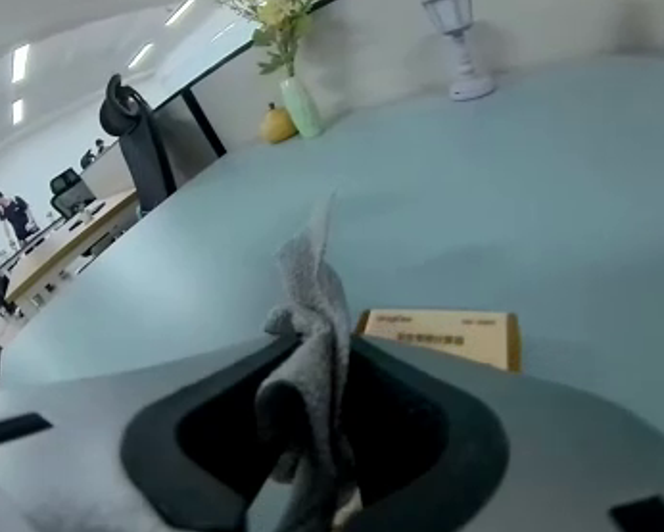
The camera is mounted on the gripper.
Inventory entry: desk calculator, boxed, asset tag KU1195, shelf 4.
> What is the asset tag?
KU1195
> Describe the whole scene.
A dark gripper holds a crumpled grey cloth above a pale blue table, with a tan box lying just beyond it. A pale green vase of flowers, a yellowish rounded object and a white lantern-like ornament stand near the back of the table. To the left is an office area with desks, chairs and people in the distance.
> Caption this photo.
A gripper holds a grey cloth over a pale blue table in an office.
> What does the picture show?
It shows a gripper's view of a grey cloth held over a light blue table, with a box and some decorations on it.
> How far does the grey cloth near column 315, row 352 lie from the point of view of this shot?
The distance between the lens and the grey cloth near column 315, row 352 is 3.6 in.
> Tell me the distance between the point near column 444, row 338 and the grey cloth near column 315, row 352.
The distance from the point near column 444, row 338 to the grey cloth near column 315, row 352 is 2.8 in.
